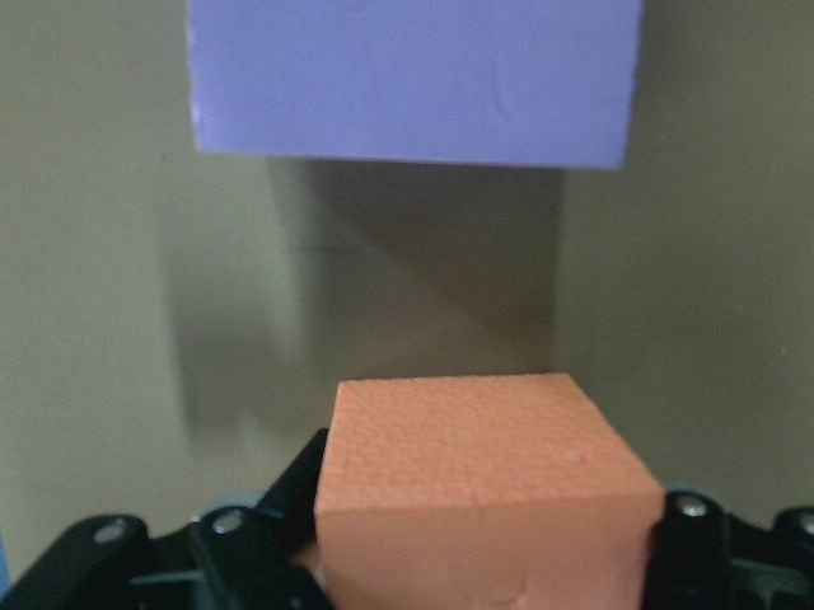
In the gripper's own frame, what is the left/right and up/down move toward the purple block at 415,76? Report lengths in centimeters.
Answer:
Adjust 1.0 cm left and 8.5 cm up.
